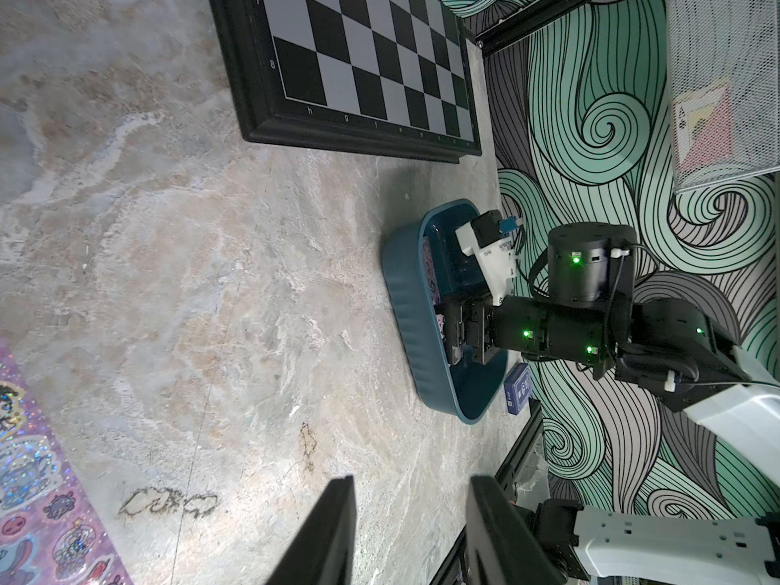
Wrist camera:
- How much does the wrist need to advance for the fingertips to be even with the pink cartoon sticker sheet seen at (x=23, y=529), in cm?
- Around 3.8 cm forward.
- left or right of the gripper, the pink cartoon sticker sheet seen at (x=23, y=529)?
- Left, as far as I can tell.
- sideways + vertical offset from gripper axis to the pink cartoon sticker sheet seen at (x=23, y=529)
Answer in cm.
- Go 19.5 cm left and 8.2 cm down.
